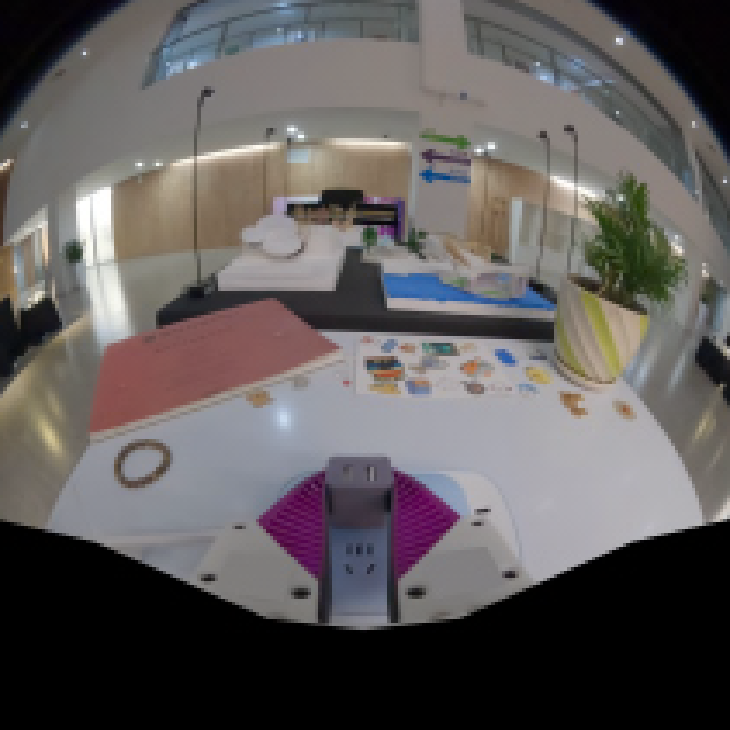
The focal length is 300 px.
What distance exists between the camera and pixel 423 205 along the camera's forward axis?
2.996 m

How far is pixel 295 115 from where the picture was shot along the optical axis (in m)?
2.651

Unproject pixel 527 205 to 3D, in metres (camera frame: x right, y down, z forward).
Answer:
(3.056, -2.947, 4.468)

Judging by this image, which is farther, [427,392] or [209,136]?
[209,136]

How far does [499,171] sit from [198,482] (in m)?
5.990

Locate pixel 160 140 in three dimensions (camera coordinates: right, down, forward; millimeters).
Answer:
(-2854, -3095, 2468)

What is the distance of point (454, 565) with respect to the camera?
74 millimetres

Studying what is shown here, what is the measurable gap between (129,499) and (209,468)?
9.7cm

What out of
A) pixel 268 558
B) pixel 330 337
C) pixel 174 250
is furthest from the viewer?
pixel 174 250

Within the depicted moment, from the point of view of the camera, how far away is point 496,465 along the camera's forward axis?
0.277 meters

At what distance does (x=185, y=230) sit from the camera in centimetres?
442.0

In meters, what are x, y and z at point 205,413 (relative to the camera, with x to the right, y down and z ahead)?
(-0.188, 0.058, 0.320)

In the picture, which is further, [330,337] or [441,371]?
[330,337]

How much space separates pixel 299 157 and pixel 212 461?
534.6cm

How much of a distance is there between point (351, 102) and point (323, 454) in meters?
3.628

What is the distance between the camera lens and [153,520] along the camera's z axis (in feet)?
0.610

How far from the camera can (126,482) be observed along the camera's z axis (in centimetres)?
20.9

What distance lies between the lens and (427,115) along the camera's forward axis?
239.7 centimetres

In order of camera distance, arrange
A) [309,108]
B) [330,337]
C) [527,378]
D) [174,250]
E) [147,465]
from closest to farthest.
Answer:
[147,465]
[527,378]
[330,337]
[309,108]
[174,250]

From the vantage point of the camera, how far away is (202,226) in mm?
4533

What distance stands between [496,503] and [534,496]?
0.199 ft

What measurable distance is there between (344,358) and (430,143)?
330.4 centimetres

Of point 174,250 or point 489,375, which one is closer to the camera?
point 489,375
